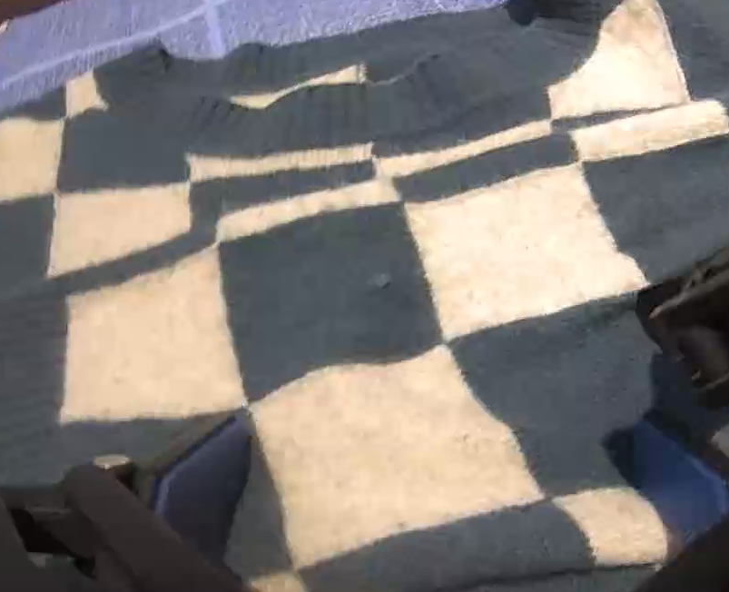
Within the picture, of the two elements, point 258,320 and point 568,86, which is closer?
point 258,320

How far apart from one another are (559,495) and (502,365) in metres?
0.033

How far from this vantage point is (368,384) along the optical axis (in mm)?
150

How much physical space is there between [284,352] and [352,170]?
0.073 m

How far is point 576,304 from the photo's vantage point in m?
0.153

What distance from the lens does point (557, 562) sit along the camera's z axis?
0.395ft

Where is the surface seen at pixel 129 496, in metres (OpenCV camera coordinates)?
(-0.033, 0.027, 0.086)

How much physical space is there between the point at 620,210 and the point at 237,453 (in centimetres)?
11.5

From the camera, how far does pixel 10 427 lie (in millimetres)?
156

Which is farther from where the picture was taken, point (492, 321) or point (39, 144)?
point (39, 144)

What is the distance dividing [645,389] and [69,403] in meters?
0.141

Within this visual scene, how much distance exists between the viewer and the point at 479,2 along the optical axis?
0.918ft

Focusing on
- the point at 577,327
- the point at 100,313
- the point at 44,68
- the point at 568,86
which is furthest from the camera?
the point at 44,68

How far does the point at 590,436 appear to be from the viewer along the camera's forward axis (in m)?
0.134

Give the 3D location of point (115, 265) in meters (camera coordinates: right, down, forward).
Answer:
(-0.076, -0.009, 0.196)

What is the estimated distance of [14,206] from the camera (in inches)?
8.92

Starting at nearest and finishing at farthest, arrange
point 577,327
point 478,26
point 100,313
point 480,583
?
point 480,583
point 577,327
point 100,313
point 478,26

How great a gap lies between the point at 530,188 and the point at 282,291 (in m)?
0.072

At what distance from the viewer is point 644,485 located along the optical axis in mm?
123

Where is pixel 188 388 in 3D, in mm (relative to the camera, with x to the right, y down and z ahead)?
(-44, 23, 161)

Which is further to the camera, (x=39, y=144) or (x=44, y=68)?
(x=44, y=68)

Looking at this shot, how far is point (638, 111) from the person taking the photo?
0.197 metres

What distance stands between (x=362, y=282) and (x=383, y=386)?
0.032 meters
